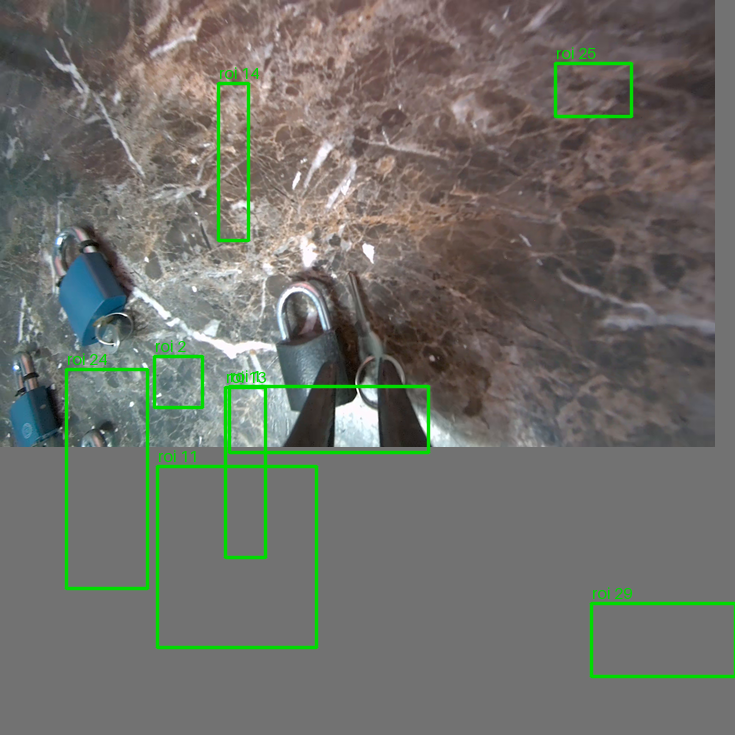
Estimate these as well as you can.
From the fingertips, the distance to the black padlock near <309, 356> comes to 2.2 cm.
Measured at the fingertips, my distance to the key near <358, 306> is 2.6 cm.
